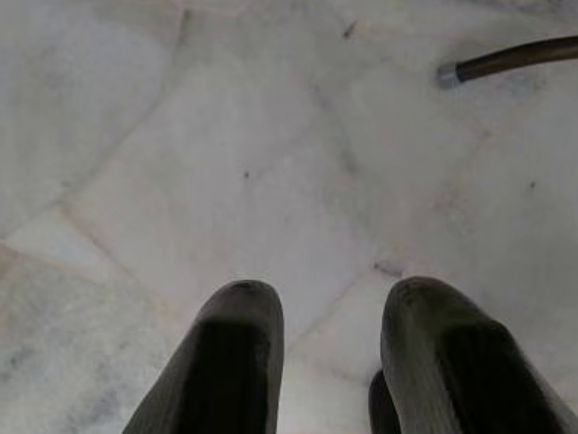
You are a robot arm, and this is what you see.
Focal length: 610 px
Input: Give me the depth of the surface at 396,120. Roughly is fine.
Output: around 681mm
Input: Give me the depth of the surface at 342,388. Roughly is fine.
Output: around 635mm
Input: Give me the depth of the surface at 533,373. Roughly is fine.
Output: around 68mm
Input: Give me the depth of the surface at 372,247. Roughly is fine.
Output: around 659mm
